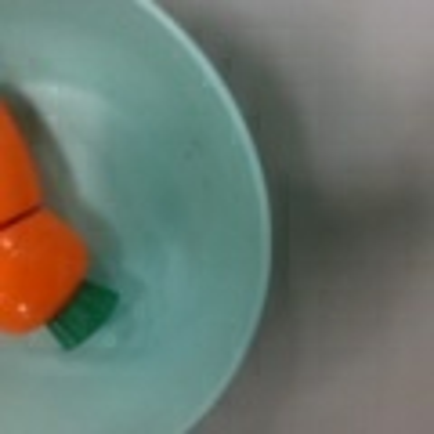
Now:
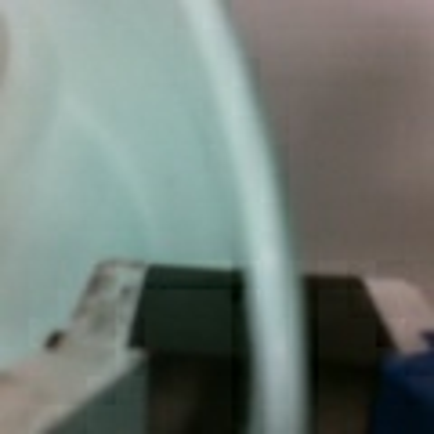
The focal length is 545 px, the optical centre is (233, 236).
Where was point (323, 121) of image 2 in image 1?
[165, 237]
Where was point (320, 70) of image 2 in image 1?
[159, 190]
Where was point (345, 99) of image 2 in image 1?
[184, 219]
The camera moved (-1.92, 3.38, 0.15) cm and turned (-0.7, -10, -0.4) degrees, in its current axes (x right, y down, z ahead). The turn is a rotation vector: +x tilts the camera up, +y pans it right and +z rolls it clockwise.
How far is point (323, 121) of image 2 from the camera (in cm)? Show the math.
Same point in image 1: (165, 237)
Lens distortion: small
Without the rotation = (165, 237) rotated by (0.7, 10, 0.4) degrees = (261, 230)
Shift in y = 230 - 121 = 109 px
Pixels from centre = 230 - 236 = -6 px
Depth = (focal length * move down - pixels from centre * move ahead) / shift = (545 * 3.38 - (-6) * 0.15) / 109 = (1842.1 - (-0.9)) / 109 = 1843 / 109 = 16.9 cm
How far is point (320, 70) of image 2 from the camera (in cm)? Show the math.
Same point in image 1: (159, 190)
Lens distortion: small
Without the rotation = (159, 190) rotated by (0.7, 10, 0.4) degrees = (255, 183)
Shift in y = 183 - 70 = 113 px
Pixels from centre = 183 - 236 = -53 px
Depth = (focal length * move down - pixels from centre * move ahead) / shift = (545 * 3.38 - (-53) * 0.15) / 113 = (1842.1 - (-7.95)) / 113 = 1850.05 / 113 = 16.4 cm
